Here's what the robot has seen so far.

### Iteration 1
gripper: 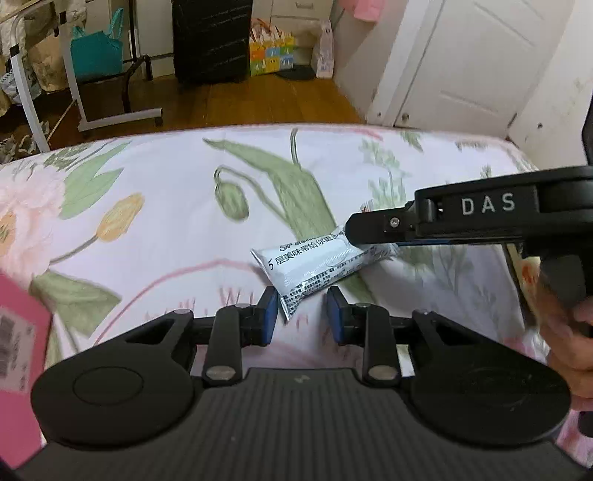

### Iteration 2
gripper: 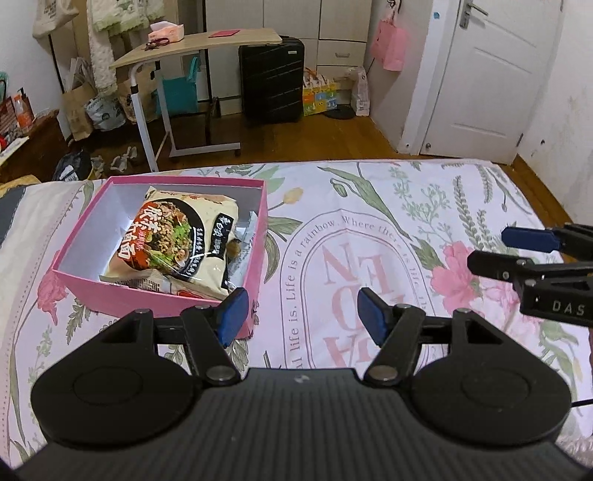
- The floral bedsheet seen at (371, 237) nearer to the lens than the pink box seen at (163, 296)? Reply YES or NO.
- NO
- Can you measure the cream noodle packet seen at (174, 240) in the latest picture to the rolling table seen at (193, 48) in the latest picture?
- 30.1 inches
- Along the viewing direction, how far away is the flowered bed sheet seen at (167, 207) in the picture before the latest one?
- 8.0 inches
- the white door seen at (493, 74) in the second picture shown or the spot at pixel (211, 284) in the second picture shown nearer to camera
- the spot at pixel (211, 284) in the second picture shown
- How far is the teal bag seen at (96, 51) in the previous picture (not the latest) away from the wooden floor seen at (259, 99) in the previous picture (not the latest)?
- 31.9 inches
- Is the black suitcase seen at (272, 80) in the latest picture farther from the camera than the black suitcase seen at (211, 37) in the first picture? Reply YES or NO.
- YES
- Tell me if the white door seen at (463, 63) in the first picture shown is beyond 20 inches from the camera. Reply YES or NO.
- YES
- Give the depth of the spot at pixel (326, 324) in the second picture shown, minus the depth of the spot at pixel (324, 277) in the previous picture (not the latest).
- 8.1 inches
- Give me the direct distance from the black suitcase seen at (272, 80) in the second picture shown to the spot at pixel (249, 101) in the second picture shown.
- 7.6 inches
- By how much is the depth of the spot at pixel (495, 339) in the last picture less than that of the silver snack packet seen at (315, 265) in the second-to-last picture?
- 3.7 inches
